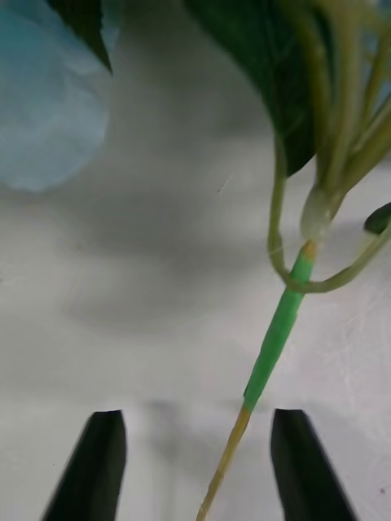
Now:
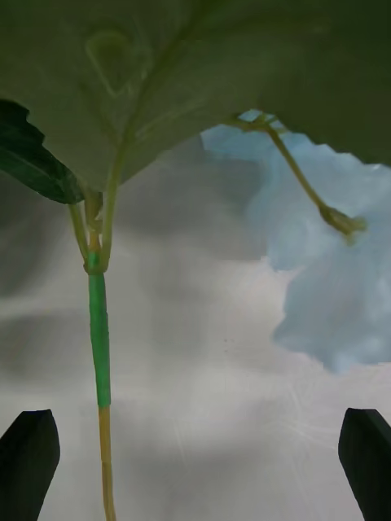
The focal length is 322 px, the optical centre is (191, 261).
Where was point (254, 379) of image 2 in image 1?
[33, 322]
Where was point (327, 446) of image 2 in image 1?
[116, 399]
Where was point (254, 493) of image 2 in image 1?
[48, 442]
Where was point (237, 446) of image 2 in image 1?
[25, 392]
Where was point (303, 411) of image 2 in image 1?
[86, 359]
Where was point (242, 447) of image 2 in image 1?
[30, 393]
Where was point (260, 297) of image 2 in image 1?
[27, 232]
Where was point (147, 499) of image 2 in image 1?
out of view
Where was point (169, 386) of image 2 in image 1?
out of view
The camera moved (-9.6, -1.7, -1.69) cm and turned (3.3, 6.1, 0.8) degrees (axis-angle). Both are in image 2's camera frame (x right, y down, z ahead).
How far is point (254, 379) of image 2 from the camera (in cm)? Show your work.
Same point in image 1: (33, 322)
Lens distortion: small
Without the rotation = (33, 322) rotated by (-3.3, -6.1, -0.8) degrees = (-14, 349)
Parallax in x = -14 - 254 = -268 px
Pixels from centre = -14 - 191 = -205 px
Depth = (focal length × move right - pixels from centre × move ahead) / parallax = (322 × (-9.6) - (-205) × (-1.69)) / (-268) = (-3091.2 - 346.45) / (-268) = -3437.65 / (-268) = 12.8 cm
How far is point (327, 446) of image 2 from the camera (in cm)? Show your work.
Same point in image 1: (116, 399)
Lens distortion: small
Without the rotation = (116, 399) rotated by (-3.3, -6.1, -0.8) degrees = (78, 428)
Parallax in x = 78 - 327 = -249 px
Pixels from centre = 78 - 191 = -113 px
Depth = (focal length × move right - pixels from centre × move ahead) / parallax = (322 × (-9.6) - (-113) × (-1.69)) / (-249) = (-3091.2 - 190.97) / (-249) = -3282.17 / (-249) = 13.2 cm
